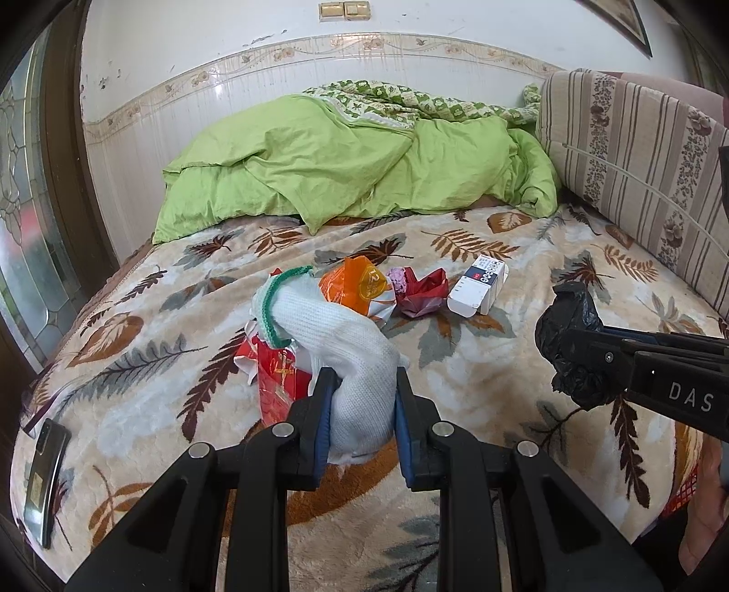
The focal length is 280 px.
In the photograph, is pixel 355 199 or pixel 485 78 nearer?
pixel 355 199

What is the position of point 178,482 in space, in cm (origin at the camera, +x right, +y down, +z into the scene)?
(-4.8, 4.7, 5.0)

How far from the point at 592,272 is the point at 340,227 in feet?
1.59

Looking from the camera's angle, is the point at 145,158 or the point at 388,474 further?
the point at 145,158

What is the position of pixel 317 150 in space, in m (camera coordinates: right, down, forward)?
(-0.096, -0.320, 0.521)

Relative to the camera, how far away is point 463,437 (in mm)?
72

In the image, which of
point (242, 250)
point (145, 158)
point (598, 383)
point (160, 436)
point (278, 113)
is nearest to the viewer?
point (598, 383)

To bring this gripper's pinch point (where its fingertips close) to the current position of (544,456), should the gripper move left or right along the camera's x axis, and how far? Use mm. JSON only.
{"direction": "right", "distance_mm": 51}

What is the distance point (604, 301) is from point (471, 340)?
0.22 meters

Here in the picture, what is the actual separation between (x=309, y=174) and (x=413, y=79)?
2.008 feet

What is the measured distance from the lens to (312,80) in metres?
0.69

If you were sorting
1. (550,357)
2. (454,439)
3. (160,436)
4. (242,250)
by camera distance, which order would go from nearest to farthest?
(454,439), (550,357), (160,436), (242,250)

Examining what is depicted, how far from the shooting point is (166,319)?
31.5cm

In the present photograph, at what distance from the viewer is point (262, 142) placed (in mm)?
505

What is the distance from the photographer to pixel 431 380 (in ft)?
0.73

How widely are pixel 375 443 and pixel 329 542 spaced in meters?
0.09

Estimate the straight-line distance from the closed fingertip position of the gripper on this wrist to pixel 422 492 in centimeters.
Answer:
9.0

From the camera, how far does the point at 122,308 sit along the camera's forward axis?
35.9cm

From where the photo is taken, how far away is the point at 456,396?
0.671 ft

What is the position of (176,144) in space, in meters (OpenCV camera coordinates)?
(-0.662, -0.565, 0.707)

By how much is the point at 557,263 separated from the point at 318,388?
1.392ft

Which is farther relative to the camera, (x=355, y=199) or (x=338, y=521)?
(x=355, y=199)

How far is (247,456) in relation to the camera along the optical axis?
63 millimetres

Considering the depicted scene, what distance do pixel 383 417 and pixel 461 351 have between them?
0.577 ft

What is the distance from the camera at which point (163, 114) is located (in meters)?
0.63

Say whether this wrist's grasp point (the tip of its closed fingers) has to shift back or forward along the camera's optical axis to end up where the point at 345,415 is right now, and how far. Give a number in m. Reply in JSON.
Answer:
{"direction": "back", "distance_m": 0.039}

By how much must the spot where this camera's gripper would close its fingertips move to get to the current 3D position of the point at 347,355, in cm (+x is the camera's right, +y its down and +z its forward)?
(-0.5, -1.6, -3.0)
